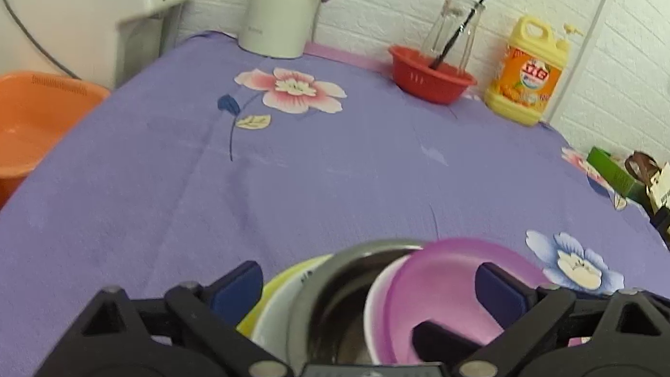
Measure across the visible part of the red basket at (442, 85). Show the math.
Real size ≈ 13.8 cm
Opposite edges: (393, 62), (461, 93)
Apparent size = √((461 − 393)² + (93 − 62)²) = 75 px
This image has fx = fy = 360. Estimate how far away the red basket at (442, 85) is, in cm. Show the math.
Depth = focal length × real size / apparent size = 360 × 13.8 / 75 = 66.2 cm
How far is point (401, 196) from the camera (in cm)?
34.3
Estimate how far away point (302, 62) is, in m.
0.61
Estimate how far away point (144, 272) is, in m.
0.18
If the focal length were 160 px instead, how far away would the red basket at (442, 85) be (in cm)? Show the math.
Depth = focal length × real size / apparent size = 160 × 13.8 / 75 = 29.4 cm
